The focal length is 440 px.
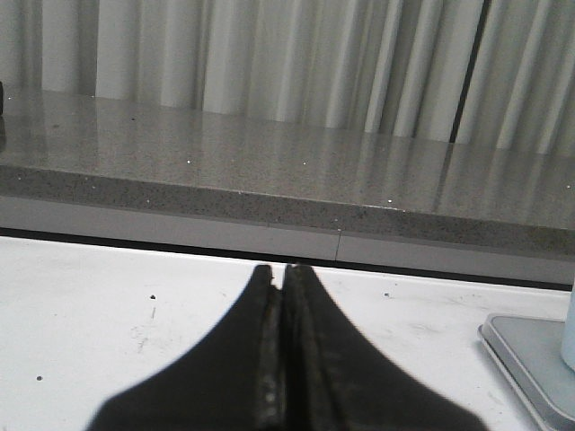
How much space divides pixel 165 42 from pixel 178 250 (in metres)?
0.700

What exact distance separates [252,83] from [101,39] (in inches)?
14.95

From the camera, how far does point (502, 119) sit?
121.5 cm

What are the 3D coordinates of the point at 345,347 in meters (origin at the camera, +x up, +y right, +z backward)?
(-0.027, 0.010, -0.079)

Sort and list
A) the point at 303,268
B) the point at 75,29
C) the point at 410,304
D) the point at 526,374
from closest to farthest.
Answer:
the point at 303,268 → the point at 526,374 → the point at 410,304 → the point at 75,29

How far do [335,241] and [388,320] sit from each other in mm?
138

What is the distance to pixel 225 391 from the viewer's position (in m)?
0.062

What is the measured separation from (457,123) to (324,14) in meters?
0.465

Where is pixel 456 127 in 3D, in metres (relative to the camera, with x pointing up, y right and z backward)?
(0.189, 0.466, -1.223)

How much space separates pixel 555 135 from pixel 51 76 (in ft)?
4.384

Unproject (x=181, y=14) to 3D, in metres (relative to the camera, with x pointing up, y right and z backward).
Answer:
(0.444, -0.261, -1.090)

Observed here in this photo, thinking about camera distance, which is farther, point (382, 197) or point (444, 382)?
point (382, 197)

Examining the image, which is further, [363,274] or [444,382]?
[363,274]

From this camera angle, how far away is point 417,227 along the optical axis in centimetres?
58.6

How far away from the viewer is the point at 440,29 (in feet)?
3.783

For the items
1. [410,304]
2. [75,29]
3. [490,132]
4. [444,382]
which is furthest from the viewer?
[490,132]

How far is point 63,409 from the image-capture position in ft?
1.072

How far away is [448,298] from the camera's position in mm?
566

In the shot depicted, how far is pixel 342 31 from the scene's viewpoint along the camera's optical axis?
1107 millimetres

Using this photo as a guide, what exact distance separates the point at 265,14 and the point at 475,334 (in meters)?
0.911

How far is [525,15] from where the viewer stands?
1127mm

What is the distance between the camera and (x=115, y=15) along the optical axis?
106.8cm

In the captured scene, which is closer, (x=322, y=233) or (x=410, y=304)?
(x=410, y=304)
